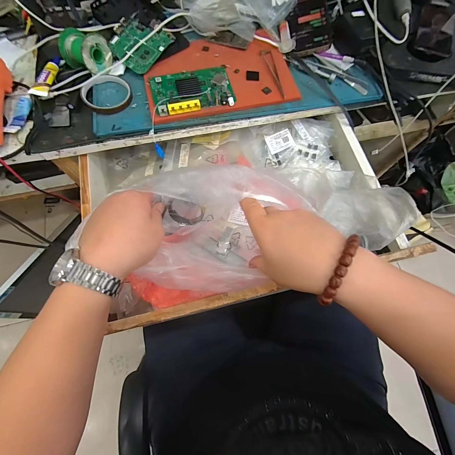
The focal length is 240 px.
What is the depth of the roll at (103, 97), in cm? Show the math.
Opposite edges: (80, 94), (132, 94)
Actual span across the line of sight ≈ 9.5 cm
Apparent span = 132 - 80 = 52 px
Depth = focal length · actual span / apparent span = 240 · 9.5 / 52 = 43.8 cm
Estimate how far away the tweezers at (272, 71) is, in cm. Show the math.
Opposite edges: (261, 50), (285, 97)
Actual span across the line of sight ≈ 10.1 cm
Apparent span = √((285 - 261)² + (97 - 50)²) = 53 px
Depth = focal length · actual span / apparent span = 240 · 10.1 / 53 = 45.7 cm
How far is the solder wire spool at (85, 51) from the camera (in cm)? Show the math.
Opposite edges: (59, 51), (111, 51)
Actual span across the line of sight ≈ 9.6 cm
Apparent span = 111 - 59 = 52 px
Depth = focal length · actual span / apparent span = 240 · 9.6 / 52 = 44.3 cm
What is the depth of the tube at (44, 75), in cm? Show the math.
Opposite edges: (59, 59), (35, 95)
Actual span across the line of sight ≈ 8.0 cm
Apparent span = √((59 - 35)² + (95 - 59)²) = 43 px
Depth = focal length · actual span / apparent span = 240 · 8.0 / 43 = 44.7 cm
